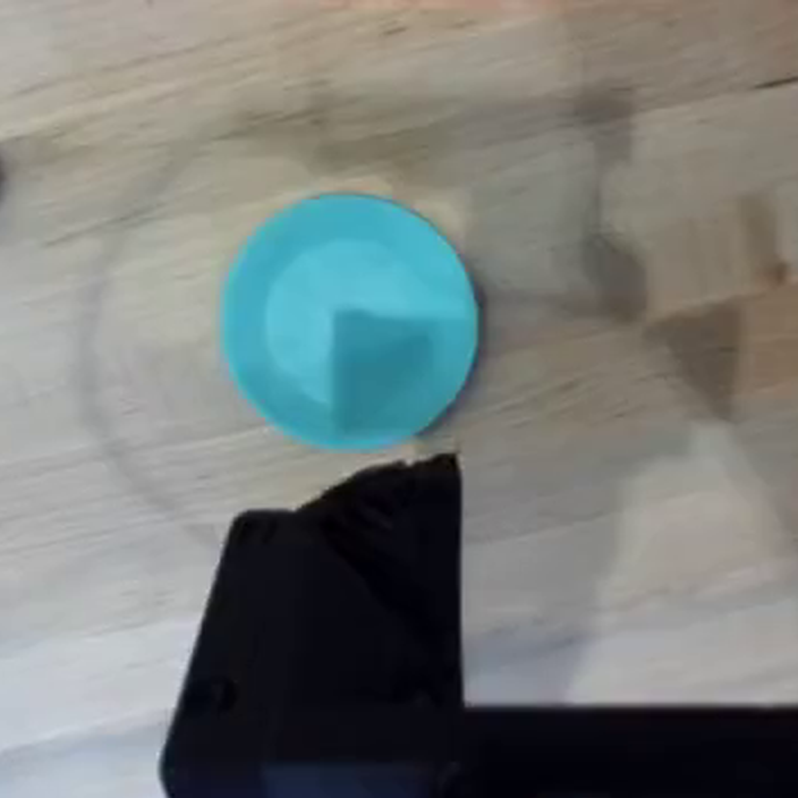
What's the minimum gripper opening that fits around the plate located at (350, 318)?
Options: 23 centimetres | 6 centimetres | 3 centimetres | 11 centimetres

11 centimetres

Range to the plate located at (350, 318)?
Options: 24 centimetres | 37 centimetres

37 centimetres

